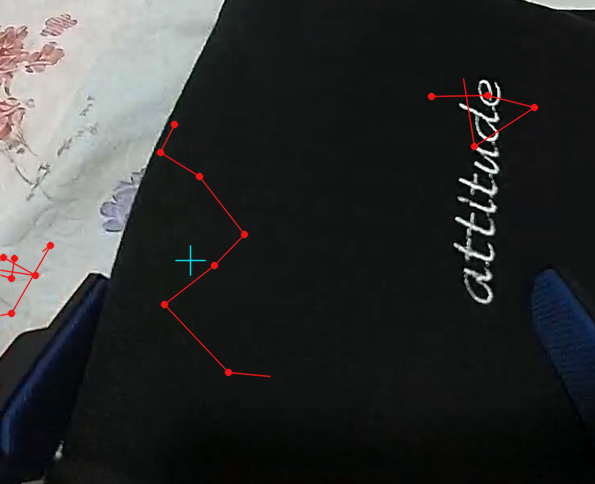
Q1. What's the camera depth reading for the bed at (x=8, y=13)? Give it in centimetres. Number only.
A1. 20.6

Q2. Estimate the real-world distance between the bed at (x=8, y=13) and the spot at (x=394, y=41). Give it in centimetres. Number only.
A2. 20.5

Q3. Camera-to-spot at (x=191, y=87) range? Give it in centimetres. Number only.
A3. 12.6

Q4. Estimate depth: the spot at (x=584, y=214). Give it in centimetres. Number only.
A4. 11.0

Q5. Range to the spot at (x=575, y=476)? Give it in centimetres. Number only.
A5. 8.2

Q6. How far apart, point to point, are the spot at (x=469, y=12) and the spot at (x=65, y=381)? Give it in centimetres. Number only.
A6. 14.1

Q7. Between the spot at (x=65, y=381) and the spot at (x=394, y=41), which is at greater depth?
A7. spot at (x=394, y=41)

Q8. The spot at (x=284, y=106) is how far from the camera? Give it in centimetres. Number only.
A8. 12.0

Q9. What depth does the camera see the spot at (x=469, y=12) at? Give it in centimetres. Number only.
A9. 12.9

